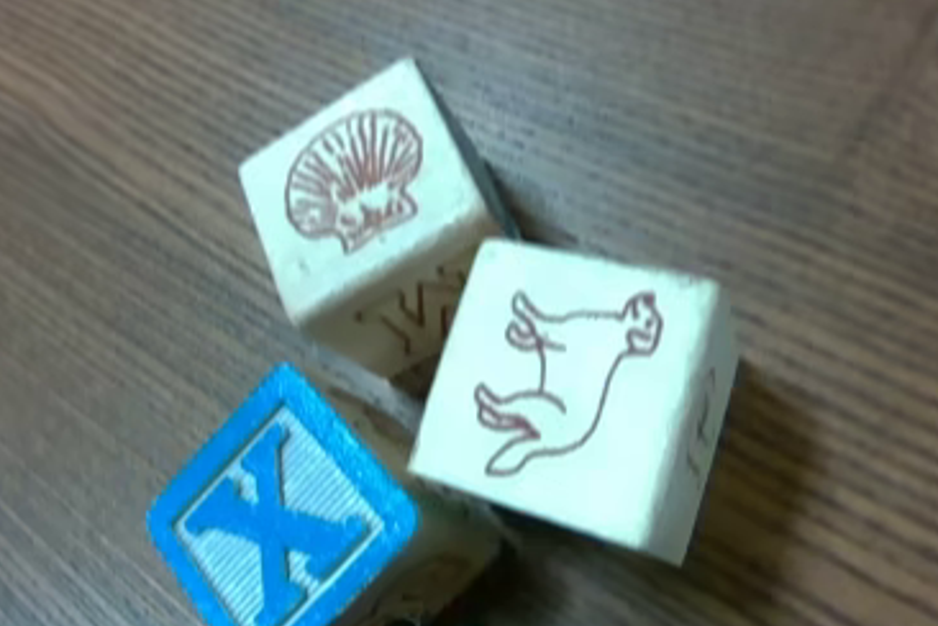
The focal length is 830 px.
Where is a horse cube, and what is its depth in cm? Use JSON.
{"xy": [572, 422], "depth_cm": 9.2}
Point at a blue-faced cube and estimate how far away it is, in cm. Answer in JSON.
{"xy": [316, 552], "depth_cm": 9.8}
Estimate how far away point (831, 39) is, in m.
0.12
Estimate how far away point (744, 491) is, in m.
0.11
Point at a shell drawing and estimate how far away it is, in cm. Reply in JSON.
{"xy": [354, 168], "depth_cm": 11.2}
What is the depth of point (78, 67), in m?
0.19
